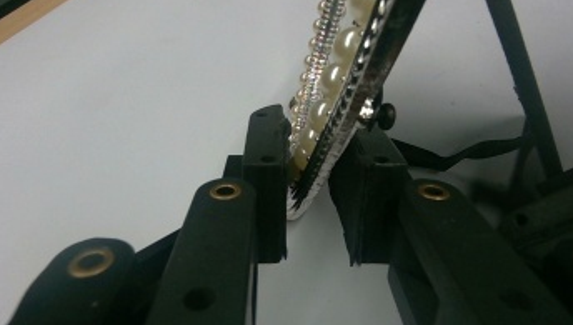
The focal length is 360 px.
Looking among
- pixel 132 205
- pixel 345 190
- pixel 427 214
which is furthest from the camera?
pixel 132 205

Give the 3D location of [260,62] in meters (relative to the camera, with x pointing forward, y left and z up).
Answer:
(0.221, 0.016, 0.061)

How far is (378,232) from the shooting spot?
87 mm

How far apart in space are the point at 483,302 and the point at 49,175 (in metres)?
0.207

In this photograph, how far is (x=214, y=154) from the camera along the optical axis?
0.182m

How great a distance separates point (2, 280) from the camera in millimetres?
156

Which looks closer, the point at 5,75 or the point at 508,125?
the point at 508,125

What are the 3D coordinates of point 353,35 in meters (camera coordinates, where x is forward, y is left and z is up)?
(0.070, -0.013, 0.025)

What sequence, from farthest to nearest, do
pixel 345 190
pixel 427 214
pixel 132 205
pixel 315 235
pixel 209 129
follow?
1. pixel 209 129
2. pixel 132 205
3. pixel 315 235
4. pixel 345 190
5. pixel 427 214

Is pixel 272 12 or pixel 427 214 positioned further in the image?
pixel 272 12

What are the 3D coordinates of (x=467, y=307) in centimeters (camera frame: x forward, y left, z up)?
(5.0, -2.5, -2.0)

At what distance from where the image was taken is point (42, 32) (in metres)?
0.288

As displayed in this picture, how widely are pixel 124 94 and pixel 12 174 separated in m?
0.074

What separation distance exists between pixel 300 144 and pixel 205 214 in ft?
0.114

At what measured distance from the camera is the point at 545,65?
7.21 inches

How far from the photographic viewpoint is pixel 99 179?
0.600 feet

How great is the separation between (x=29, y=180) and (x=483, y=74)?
9.66 inches

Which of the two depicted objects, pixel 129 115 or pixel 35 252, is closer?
pixel 35 252

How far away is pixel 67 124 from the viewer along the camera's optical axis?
8.39 inches

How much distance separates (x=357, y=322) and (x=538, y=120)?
12.4 centimetres

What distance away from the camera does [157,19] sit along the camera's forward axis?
0.273 m

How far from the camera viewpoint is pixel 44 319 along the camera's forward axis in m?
0.050

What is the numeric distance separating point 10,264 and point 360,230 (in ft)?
0.529
